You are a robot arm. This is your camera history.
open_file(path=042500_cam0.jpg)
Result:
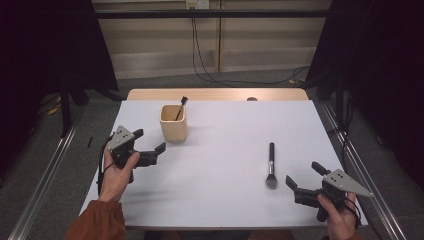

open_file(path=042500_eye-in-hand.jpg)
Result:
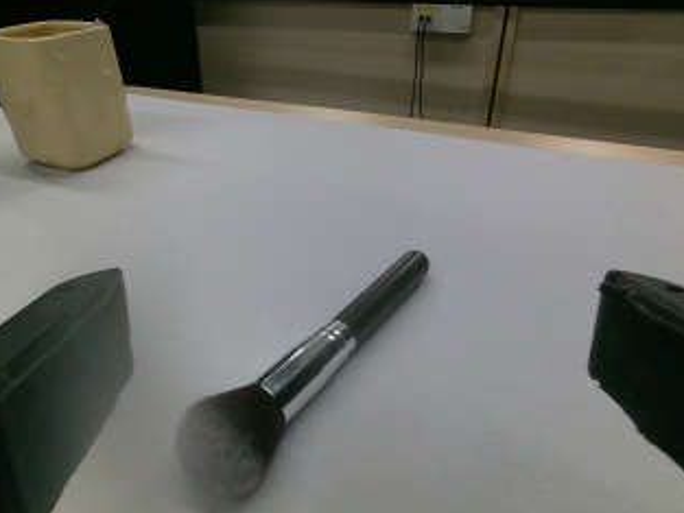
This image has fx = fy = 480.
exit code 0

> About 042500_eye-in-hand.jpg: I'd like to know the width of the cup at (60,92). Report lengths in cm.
9.8 centimetres
